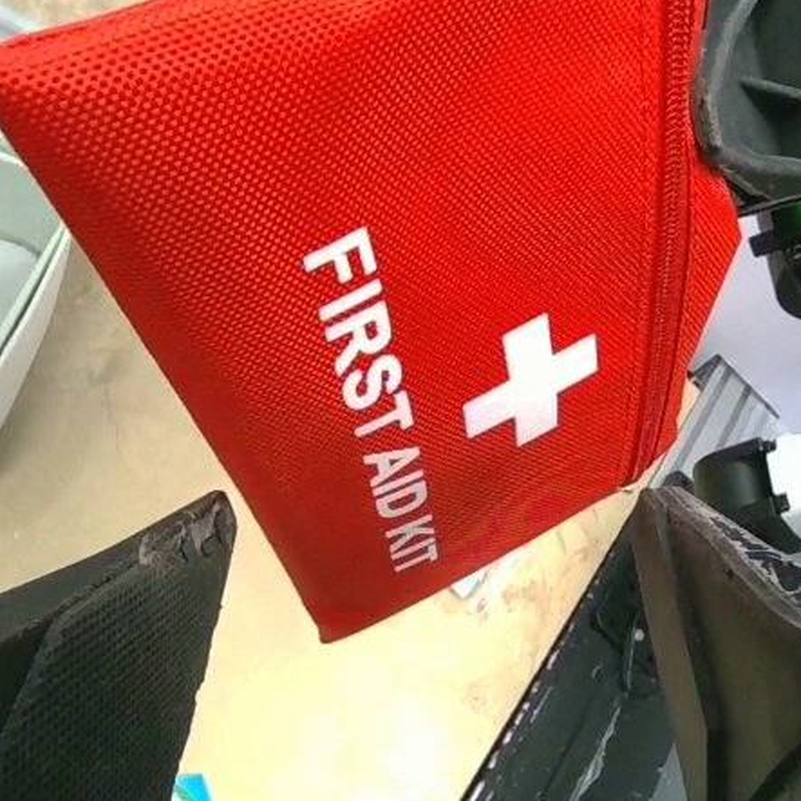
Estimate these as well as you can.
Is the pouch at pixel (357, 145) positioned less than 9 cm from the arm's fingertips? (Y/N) Y
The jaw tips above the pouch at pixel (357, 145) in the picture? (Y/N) N
